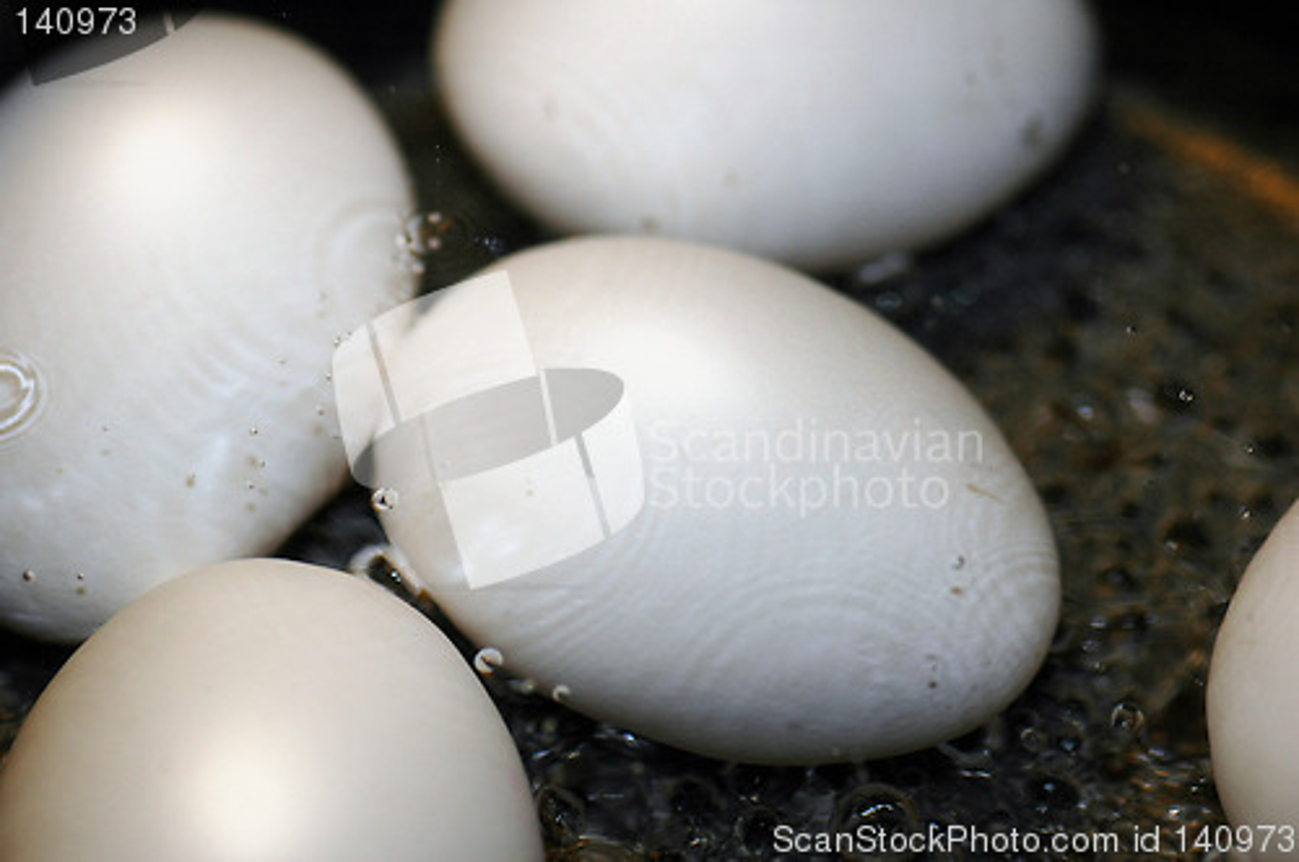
In this image, the depth of pixel (845,196) is roughly 7.2 in.
The range from the camera to the white egg near (713,504) is 5.9 in.
Between the white egg near (713,504) and pixel (35,68), the distance is 3.0 in.
The distance between the lens and pixel (37,632) is 6.5 in.
The distance from the camera to pixel (35,68) is 6.9 in.
The depth at pixel (918,684) is 6.1 in.
